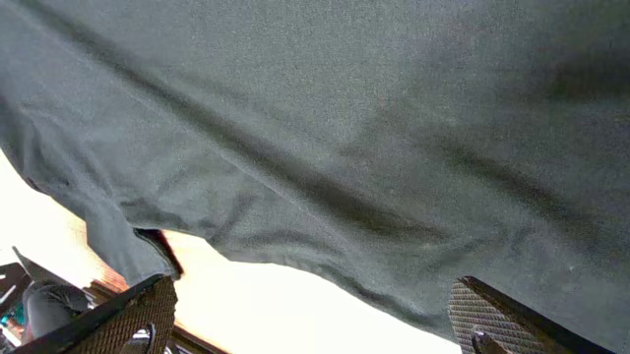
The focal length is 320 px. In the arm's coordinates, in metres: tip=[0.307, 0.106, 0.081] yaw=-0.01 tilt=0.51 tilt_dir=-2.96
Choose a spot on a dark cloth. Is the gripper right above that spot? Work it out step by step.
Dark cloth: pixel (379, 141)
Spot straight below the gripper: (397, 166)
Gap right in the picture ≈ -0.011 m
Gap up in the picture ≈ 0.012 m
Picture right, in the arm's axes = (cos(yaw), sin(yaw)) = (cos(-0.01), sin(-0.01)) = (1.000, -0.010)
Picture up, in the arm's axes = (-sin(yaw), cos(yaw)) = (0.010, 1.000)
Move = gap right × picture right + gap up × picture up = -0.011 × (1.000, -0.010) + 0.012 × (0.010, 1.000) = (-0.011, 0.012) m
New position = tip + move = (0.307, 0.106) + (-0.011, 0.012) = (0.296, 0.118) m
Distance to move = √((-0.011)² + 0.012²) = 0.016 m
Lined up (within 0.02 m)? 0.016 < 0.02, so yes
